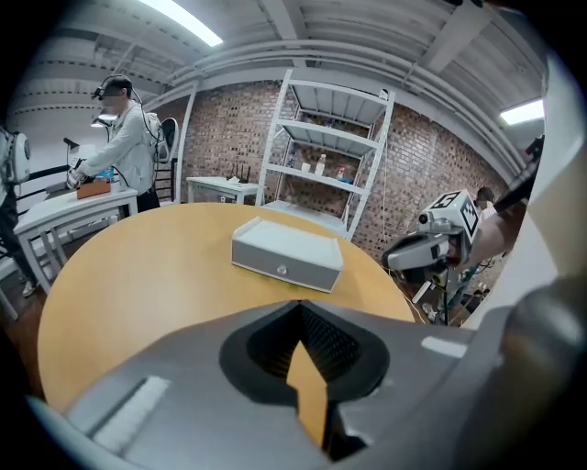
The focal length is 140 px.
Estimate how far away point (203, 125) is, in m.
2.185
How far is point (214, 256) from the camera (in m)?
0.317
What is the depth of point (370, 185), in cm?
111.1
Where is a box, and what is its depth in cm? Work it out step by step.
Location: (287, 256)
Edges: (232, 238), (342, 269)
Apparent span = sqrt((342 - 232)^2 + (269 - 238)^2) = 114 px
True span: about 24.7 cm
Depth = focal length * true span / apparent span = 140 * 24.7 / 114 = 30.3 cm
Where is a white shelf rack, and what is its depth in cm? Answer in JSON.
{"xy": [316, 175], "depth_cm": 116.6}
